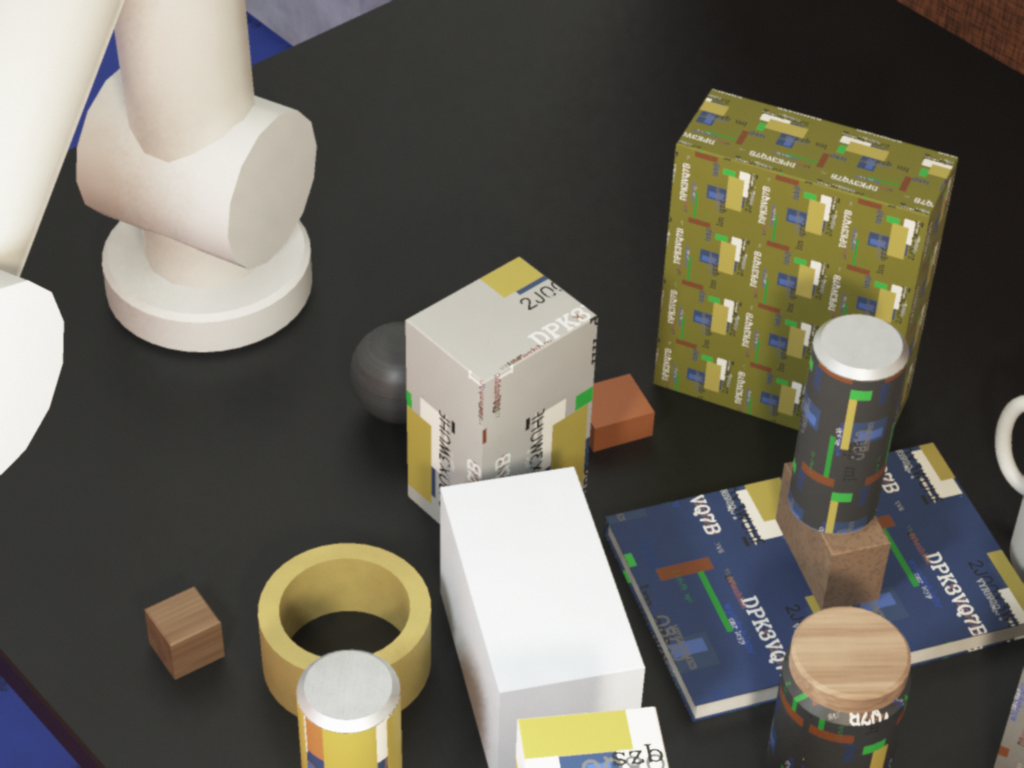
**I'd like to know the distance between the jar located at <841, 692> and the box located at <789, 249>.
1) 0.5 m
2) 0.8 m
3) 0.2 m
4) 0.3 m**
4

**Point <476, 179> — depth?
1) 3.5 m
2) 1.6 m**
2

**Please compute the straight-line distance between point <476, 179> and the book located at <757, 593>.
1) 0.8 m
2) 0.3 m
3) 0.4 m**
3

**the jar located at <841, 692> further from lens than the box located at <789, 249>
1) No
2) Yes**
1

